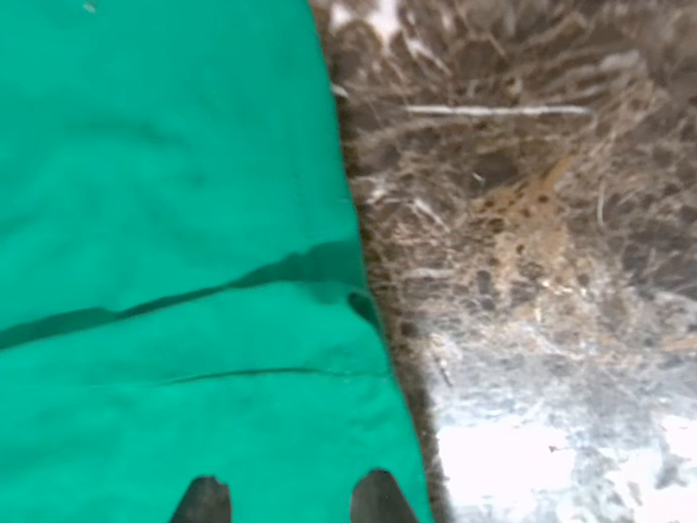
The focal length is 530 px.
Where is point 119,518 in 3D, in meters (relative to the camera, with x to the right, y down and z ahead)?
(-0.089, 0.091, 0.208)

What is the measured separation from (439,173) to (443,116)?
0.01m

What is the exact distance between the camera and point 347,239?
0.14 metres

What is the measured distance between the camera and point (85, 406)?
0.649ft

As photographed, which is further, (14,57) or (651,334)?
(14,57)

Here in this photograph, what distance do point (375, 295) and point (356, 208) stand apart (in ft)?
0.08

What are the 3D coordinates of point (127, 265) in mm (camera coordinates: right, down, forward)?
(-75, 1, 174)

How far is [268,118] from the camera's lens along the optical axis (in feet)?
0.47

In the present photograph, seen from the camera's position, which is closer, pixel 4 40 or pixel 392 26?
pixel 392 26

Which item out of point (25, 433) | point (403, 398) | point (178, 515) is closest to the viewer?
point (178, 515)

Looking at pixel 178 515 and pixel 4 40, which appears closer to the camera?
pixel 178 515

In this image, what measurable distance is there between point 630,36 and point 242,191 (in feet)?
0.33

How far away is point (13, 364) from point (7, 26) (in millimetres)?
122

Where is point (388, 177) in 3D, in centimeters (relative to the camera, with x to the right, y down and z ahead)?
(1.0, -2.1, 14.1)

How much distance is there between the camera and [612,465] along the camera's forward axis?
5.70 inches

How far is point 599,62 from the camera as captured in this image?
0.12 metres

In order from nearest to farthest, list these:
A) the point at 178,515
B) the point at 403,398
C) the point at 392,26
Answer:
the point at 178,515 → the point at 392,26 → the point at 403,398

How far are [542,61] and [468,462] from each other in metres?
0.10

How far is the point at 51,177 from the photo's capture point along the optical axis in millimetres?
174

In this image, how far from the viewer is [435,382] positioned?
15.3 cm

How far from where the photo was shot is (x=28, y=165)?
0.18 m

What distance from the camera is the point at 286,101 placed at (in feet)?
0.46
